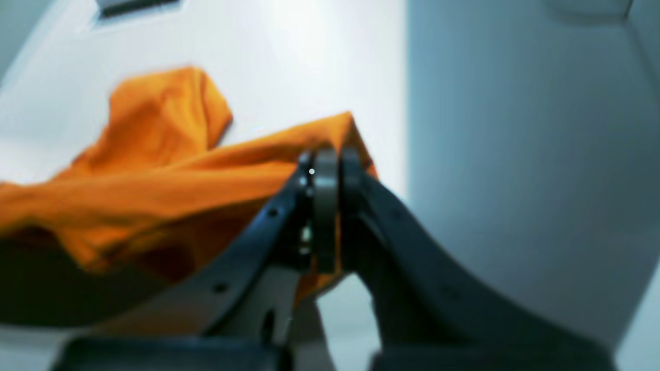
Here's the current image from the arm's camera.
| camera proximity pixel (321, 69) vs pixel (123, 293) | Pixel (123, 293) |
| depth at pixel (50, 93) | 43.4 cm |
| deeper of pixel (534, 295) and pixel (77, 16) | Pixel (77, 16) |
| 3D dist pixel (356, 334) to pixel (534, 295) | 11.3 cm |
